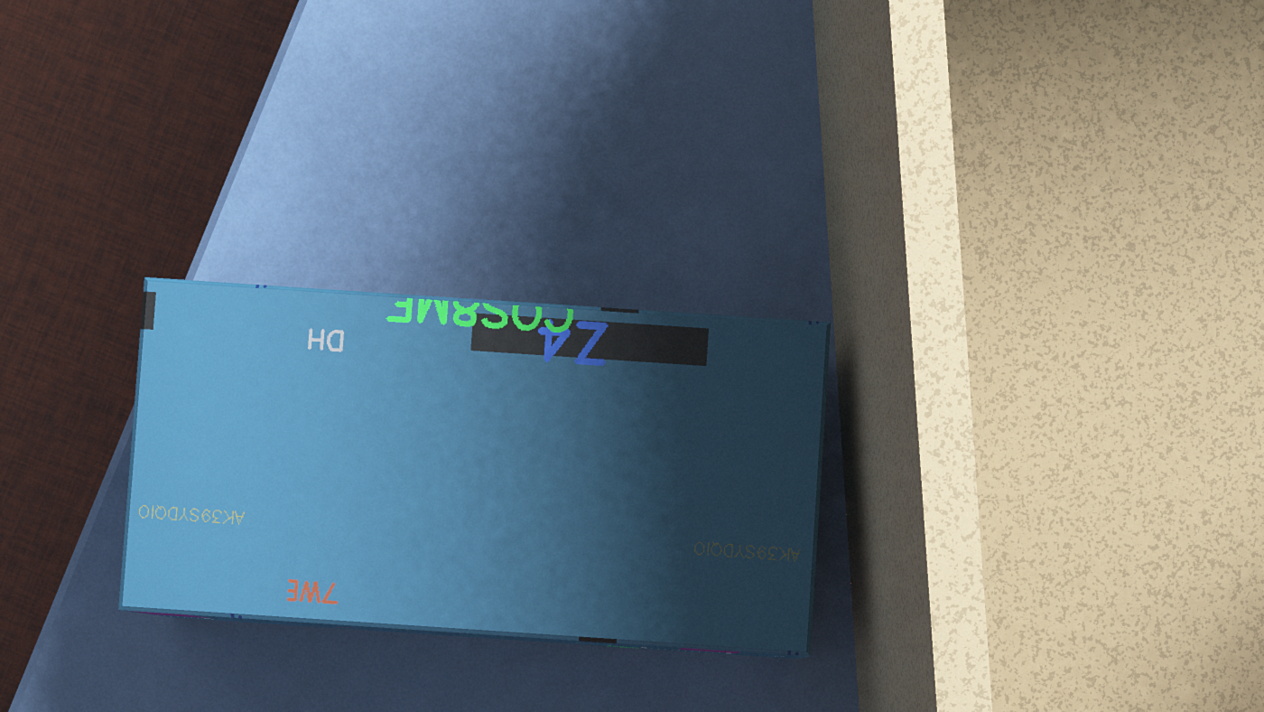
Seen from the camera, the box located at 476,468 lies at a depth of 712 millimetres.
The surface at 463,77 lies at a distance from the surface at 1173,587 of about 185 millimetres.
The surface at 153,456 sits 713 millimetres from the camera.
The camera sees the surface at 231,521 at a depth of 712 millimetres.
The estimated depth of the surface at 1173,587 from the camera is 782 millimetres.
Depth-wise, of the surface at 292,473 and the surface at 906,473, the nearer is the surface at 906,473.
From where the picture was taken, the surface at 463,77 is about 796 millimetres away.
The scene depth at the surface at 1029,439 is 785 millimetres.
